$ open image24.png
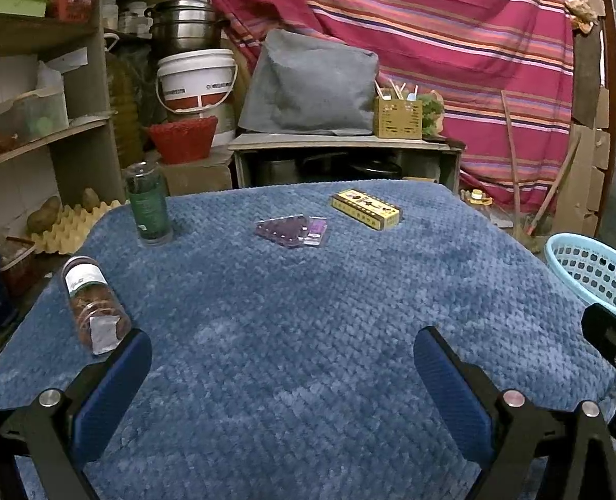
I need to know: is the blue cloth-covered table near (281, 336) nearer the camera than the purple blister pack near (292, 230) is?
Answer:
Yes
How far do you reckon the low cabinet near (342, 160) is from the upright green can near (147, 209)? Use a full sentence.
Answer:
As the crow flies, the low cabinet near (342, 160) to the upright green can near (147, 209) is 81.1 cm.
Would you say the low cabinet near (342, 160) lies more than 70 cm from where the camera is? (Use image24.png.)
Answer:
Yes
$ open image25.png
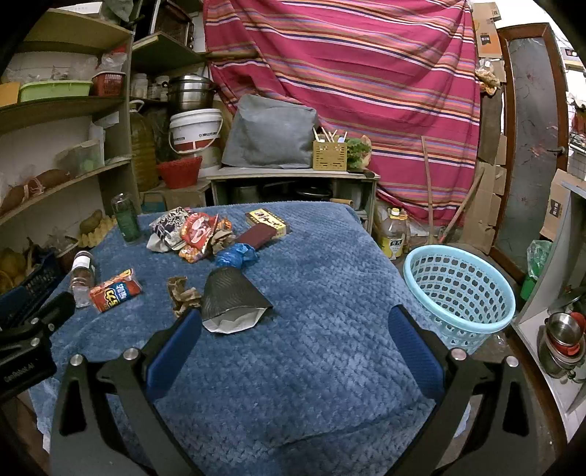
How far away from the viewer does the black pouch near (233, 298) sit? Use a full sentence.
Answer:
The z-distance from the camera to the black pouch near (233, 298) is 25.2 cm.
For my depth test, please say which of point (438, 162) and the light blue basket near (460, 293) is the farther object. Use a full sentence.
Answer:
Between point (438, 162) and the light blue basket near (460, 293), the greater distance from the camera belongs to point (438, 162).
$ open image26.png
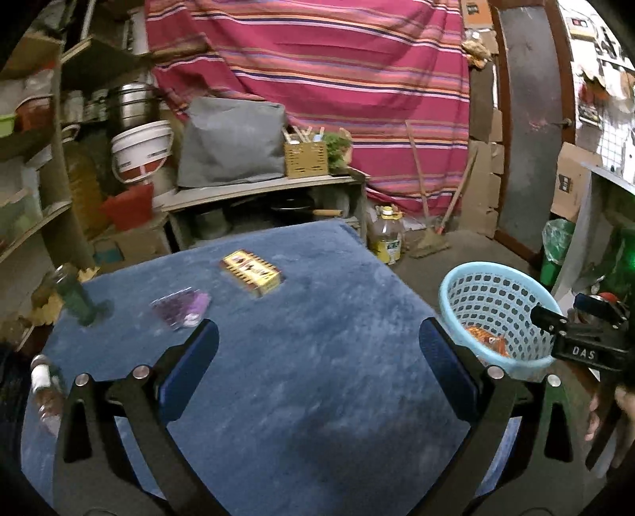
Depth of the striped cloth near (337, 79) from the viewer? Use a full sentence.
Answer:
The distance between the lens and the striped cloth near (337, 79) is 102.0 cm.
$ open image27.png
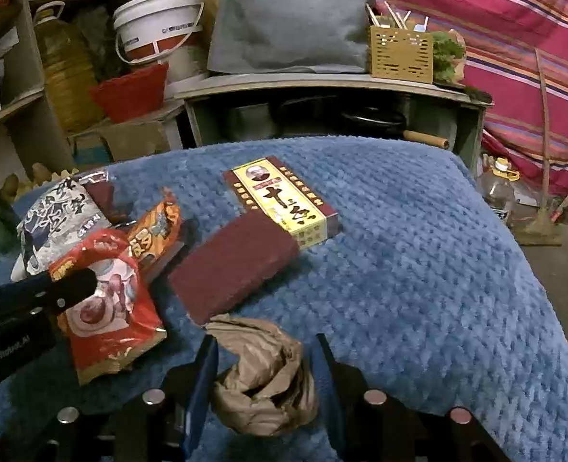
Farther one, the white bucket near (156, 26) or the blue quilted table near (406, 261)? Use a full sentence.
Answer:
Checking the white bucket near (156, 26) against the blue quilted table near (406, 261), the farther from the camera turns out to be the white bucket.
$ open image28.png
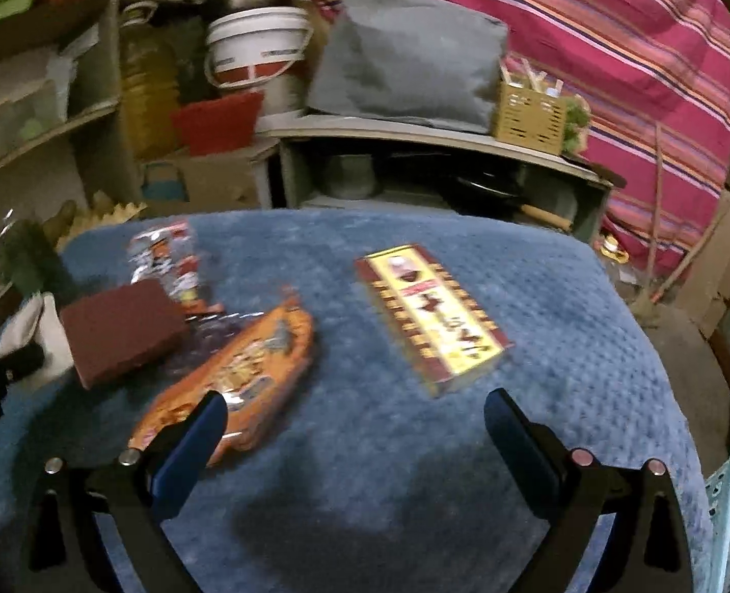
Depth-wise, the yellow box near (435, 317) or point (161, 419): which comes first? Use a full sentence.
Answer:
Measured from the camera, the closer of the yellow box near (435, 317) and point (161, 419) is point (161, 419).
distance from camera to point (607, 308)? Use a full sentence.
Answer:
Point (607, 308) is at a depth of 22.7 cm.
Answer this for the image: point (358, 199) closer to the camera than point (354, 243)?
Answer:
No
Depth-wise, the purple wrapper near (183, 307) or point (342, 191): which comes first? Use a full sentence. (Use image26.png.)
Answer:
The nearer to the camera, of the purple wrapper near (183, 307) and point (342, 191), is the purple wrapper near (183, 307).
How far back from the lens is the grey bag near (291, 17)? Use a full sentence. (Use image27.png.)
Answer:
The camera is separated from the grey bag near (291, 17) by 59.3 cm.
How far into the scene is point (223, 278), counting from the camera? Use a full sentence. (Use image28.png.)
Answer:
The camera sees point (223, 278) at a depth of 25.1 cm.
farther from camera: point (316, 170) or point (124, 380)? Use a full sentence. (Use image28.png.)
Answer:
Out of point (316, 170) and point (124, 380), the one further from the camera is point (316, 170).
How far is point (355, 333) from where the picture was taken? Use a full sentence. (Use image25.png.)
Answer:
The camera is separated from point (355, 333) by 25.5 cm.
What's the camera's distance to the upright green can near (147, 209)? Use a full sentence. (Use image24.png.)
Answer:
Along the camera's viewing axis, the upright green can near (147, 209) is 43.6 cm out.
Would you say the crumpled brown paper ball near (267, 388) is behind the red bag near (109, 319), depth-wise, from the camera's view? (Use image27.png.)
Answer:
No
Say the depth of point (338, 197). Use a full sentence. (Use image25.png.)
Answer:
The camera is separated from point (338, 197) by 112.4 cm.
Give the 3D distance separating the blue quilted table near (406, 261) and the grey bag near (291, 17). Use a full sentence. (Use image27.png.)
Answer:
The actual distance between the blue quilted table near (406, 261) and the grey bag near (291, 17) is close to 68.0 cm.
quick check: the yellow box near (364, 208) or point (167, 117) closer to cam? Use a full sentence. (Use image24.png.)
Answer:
Depth-wise, of the yellow box near (364, 208) and point (167, 117), the nearer is the yellow box near (364, 208).
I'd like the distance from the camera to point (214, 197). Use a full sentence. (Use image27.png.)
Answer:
Seen from the camera, point (214, 197) lies at a depth of 29.9 cm.
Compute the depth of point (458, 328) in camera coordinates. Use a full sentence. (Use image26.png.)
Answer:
The distance from the camera to point (458, 328) is 27.2 cm.
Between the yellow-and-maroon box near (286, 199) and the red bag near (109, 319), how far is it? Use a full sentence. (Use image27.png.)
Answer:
The Euclidean distance from the red bag near (109, 319) to the yellow-and-maroon box near (286, 199) measures 16.6 cm.
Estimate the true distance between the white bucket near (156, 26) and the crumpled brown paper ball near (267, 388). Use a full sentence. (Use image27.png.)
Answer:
Measured point to point, the white bucket near (156, 26) and the crumpled brown paper ball near (267, 388) are 97.8 cm apart.
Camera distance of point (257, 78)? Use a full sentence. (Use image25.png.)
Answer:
Point (257, 78) appears at a camera distance of 103.3 cm.
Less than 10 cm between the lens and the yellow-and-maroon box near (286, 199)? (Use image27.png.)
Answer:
No
